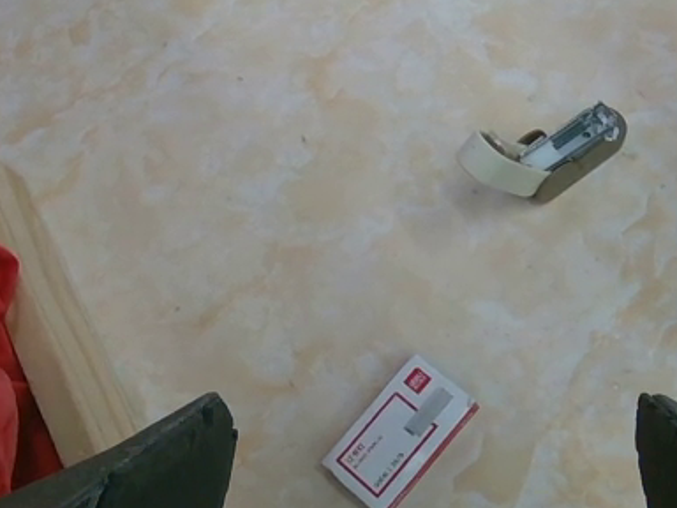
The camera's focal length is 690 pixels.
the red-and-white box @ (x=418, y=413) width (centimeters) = 4.0
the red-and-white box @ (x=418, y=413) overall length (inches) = 2.6
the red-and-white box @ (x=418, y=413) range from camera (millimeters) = 321
